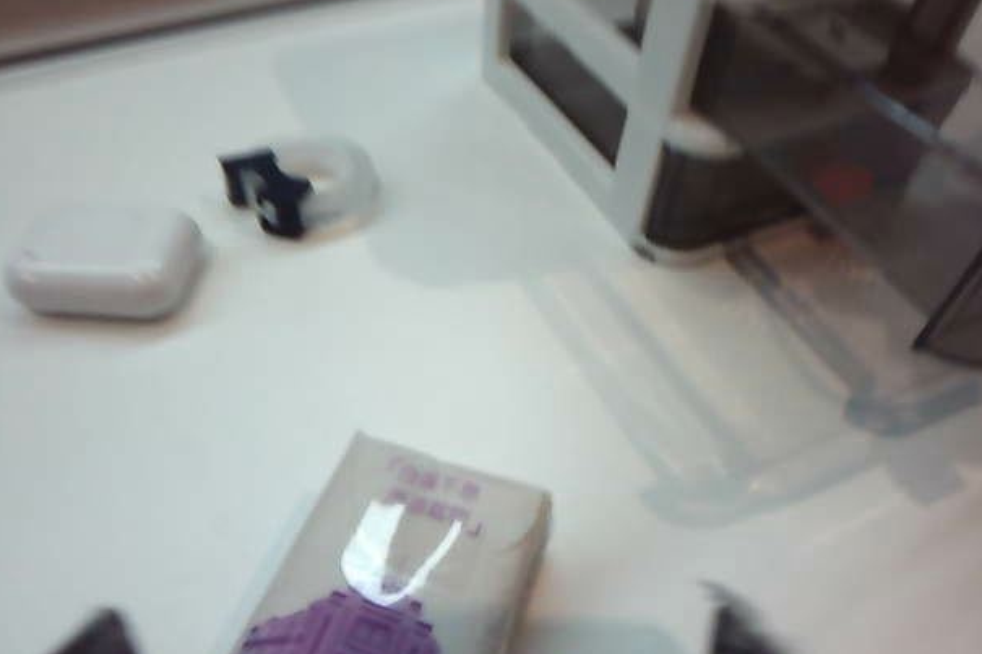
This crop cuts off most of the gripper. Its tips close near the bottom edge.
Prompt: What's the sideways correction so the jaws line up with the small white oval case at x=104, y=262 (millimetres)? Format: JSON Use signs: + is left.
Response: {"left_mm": 117}

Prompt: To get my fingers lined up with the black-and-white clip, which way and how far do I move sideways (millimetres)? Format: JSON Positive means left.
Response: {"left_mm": 65}

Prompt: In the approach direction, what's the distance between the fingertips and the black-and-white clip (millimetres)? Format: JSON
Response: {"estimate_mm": 203}

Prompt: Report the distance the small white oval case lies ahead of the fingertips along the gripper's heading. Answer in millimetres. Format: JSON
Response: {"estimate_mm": 156}

